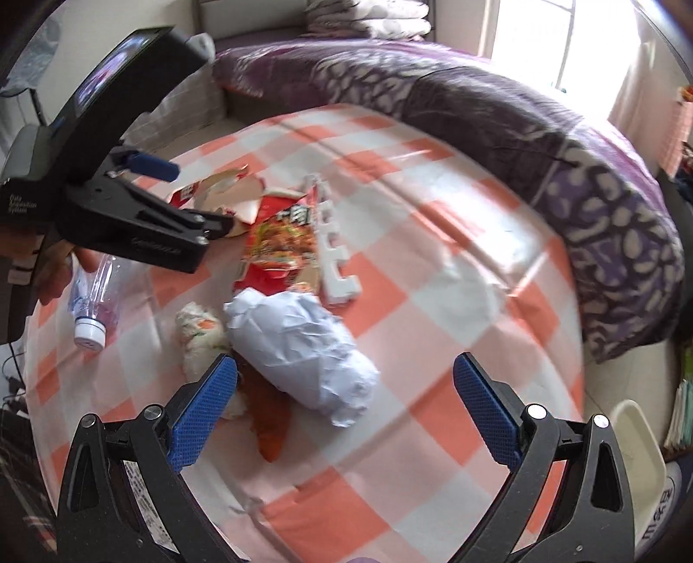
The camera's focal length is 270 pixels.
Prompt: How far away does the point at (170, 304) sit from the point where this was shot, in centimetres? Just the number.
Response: 18.8

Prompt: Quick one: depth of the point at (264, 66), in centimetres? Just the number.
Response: 60.9

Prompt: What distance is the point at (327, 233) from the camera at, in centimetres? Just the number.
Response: 21.7

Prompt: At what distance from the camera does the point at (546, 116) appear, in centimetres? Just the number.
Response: 27.2

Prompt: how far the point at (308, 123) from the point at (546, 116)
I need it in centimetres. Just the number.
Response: 38.8

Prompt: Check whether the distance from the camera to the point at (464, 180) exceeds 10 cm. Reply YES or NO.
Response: YES

